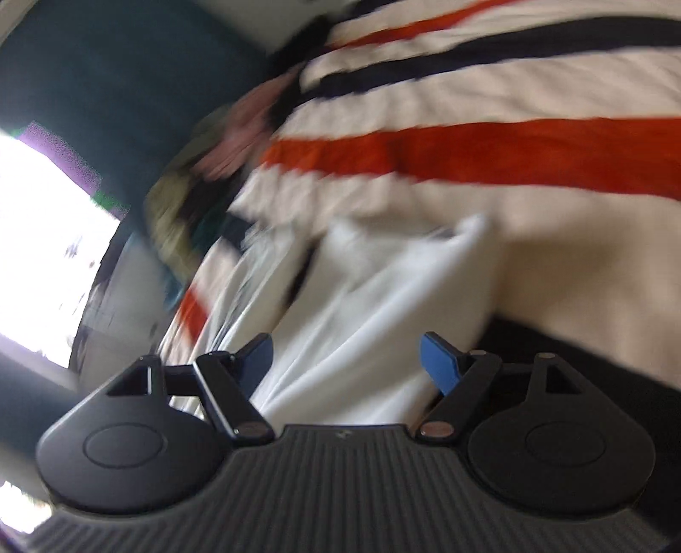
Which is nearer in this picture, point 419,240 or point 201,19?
point 419,240

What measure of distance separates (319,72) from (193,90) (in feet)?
4.38

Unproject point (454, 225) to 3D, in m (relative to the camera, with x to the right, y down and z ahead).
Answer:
(0.100, -0.037, 0.280)

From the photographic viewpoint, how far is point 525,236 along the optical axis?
8.48 inches

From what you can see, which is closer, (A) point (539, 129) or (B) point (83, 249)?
(A) point (539, 129)

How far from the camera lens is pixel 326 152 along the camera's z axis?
0.54 meters

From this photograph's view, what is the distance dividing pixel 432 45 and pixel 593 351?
0.54m

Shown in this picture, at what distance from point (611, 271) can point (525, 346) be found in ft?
0.25

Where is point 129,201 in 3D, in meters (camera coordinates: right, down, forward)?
(-1.190, -0.350, 1.426)

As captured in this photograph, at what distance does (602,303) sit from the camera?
0.486ft

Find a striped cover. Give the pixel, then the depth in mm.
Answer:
(490, 149), 279 mm

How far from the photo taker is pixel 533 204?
0.716 ft

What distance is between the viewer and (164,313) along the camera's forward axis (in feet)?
5.46

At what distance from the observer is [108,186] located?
1344mm

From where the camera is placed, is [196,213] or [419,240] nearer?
[419,240]

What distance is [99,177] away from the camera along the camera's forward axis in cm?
130.2

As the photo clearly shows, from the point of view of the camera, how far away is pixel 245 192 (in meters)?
0.70

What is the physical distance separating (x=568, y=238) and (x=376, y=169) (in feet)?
0.88
